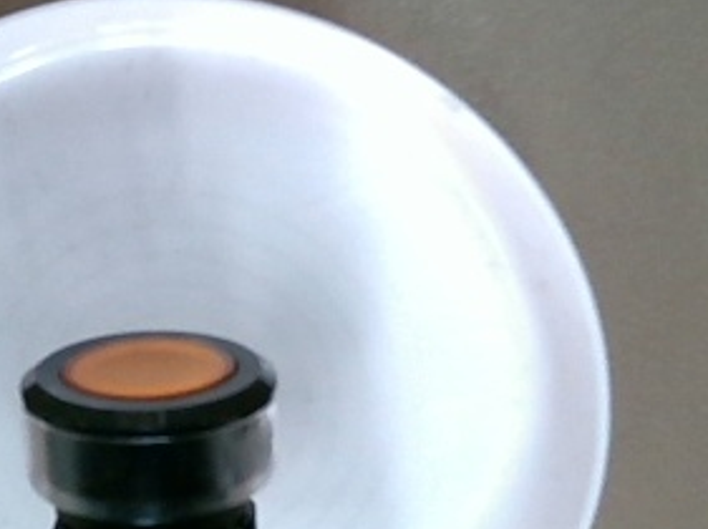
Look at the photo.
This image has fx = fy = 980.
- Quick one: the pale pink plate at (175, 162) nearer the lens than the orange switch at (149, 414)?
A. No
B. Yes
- A. No
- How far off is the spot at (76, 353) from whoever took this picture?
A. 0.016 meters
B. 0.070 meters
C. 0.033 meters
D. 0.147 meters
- D. 0.147 meters
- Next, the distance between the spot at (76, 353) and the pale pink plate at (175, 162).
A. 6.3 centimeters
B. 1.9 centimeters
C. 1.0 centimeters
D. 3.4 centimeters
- A. 6.3 centimeters
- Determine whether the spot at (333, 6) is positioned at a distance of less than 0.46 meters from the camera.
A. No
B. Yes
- B. Yes
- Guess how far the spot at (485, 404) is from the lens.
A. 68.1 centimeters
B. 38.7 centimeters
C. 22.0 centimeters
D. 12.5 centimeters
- C. 22.0 centimeters
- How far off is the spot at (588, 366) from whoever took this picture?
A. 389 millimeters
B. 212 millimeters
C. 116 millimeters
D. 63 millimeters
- B. 212 millimeters
